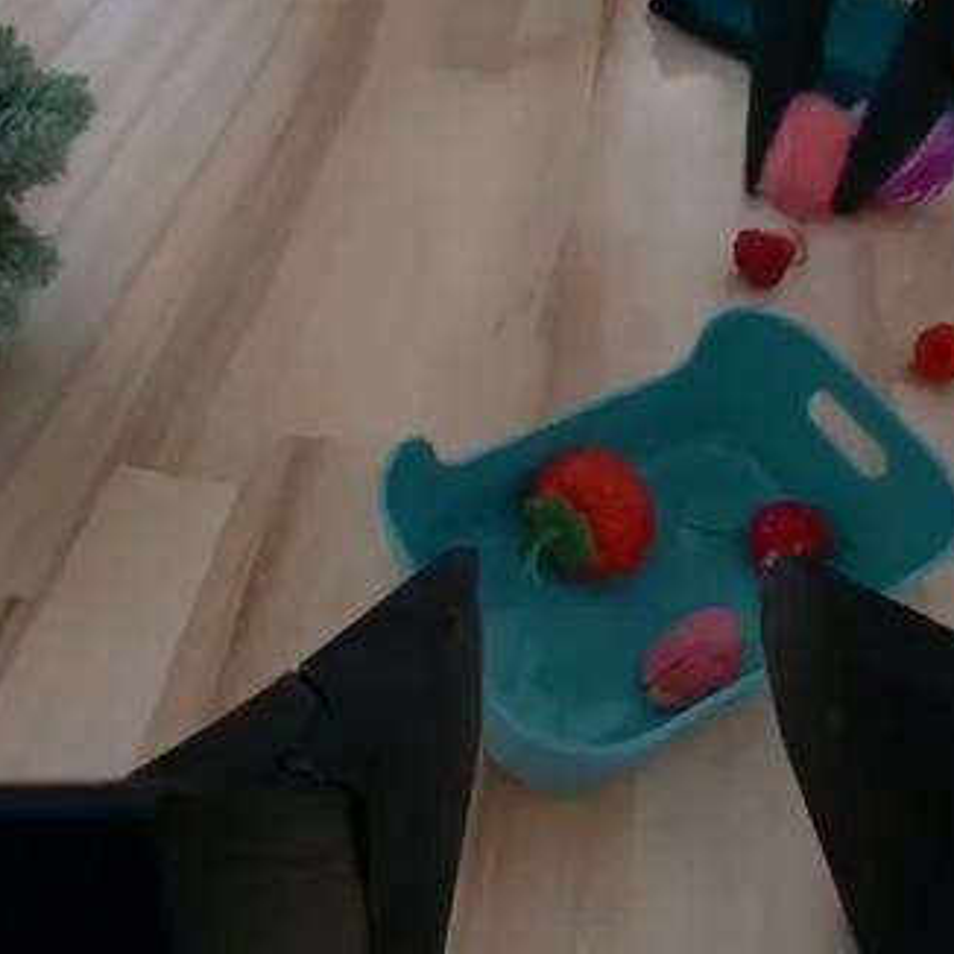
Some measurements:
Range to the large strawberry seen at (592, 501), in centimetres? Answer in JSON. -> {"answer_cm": 28.4}
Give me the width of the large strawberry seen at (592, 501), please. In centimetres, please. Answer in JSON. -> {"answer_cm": 3.9}
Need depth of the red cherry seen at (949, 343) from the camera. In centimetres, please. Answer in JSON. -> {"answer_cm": 37.5}
